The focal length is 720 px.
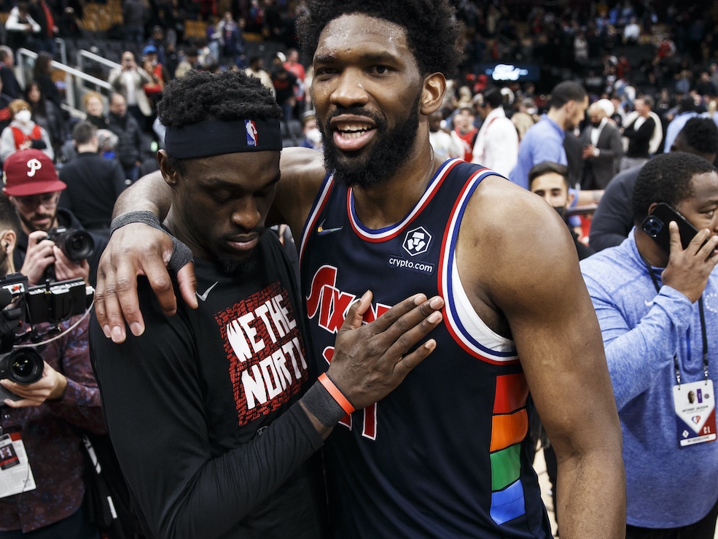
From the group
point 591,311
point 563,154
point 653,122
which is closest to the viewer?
point 591,311

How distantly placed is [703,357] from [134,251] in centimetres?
168

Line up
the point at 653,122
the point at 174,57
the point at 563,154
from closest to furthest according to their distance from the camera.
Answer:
the point at 563,154 → the point at 653,122 → the point at 174,57

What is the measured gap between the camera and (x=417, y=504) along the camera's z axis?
1.50 metres

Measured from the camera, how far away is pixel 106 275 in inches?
53.3

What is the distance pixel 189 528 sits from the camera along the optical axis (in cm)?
134

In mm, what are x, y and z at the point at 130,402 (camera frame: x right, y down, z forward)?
(-432, 252, 1342)

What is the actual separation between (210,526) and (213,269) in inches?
20.5

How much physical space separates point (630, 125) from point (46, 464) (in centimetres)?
930

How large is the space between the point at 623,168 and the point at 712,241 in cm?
770

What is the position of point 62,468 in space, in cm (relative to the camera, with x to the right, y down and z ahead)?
(-93, 62, 221)

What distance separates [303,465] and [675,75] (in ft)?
69.0

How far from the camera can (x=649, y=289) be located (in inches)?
88.3

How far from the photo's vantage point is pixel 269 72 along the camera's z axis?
40.7 ft

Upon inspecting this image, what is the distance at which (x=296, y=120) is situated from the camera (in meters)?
12.3

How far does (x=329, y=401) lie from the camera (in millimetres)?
1424

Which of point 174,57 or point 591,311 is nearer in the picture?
point 591,311

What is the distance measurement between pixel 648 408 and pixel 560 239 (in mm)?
1037

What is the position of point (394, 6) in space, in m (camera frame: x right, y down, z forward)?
(0.07, -0.55, 1.50)

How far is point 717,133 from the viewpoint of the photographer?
417 centimetres

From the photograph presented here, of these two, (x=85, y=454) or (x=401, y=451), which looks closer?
(x=401, y=451)

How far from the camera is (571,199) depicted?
463 centimetres

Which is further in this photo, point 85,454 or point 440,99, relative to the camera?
point 85,454
